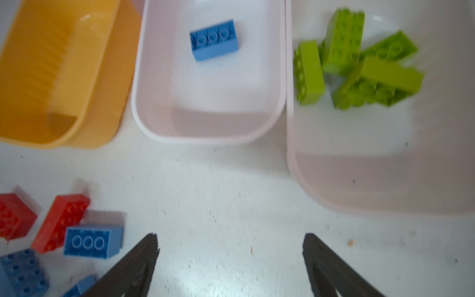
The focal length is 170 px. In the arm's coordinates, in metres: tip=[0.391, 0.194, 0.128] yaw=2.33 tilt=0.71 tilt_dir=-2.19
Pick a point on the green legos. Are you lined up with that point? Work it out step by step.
Green legos: at (362, 65)
Spot straight below the gripper: (241, 212)
Error right in the image ≈ 0.119 m
Error up in the image ≈ 0.128 m
Image right, in the arm's axes = (cos(yaw), sin(yaw)) = (cos(2.33), sin(2.33)) = (-0.688, 0.725)
Image up, in the arm's axes = (-sin(yaw), cos(yaw)) = (-0.725, -0.688)
Move = error right * image right + error up * image up = 0.119 * (-0.688, 0.725) + 0.128 * (-0.725, -0.688) = (-0.175, -0.002) m
Goal = tip + move = (0.391, 0.194) + (-0.175, -0.002) = (0.216, 0.192) m
Length of the move = sqrt((-0.175)^2 + (-0.002)^2) = 0.175 m
Lined up (within 0.02 m)? 0.175 >= 0.02, so no
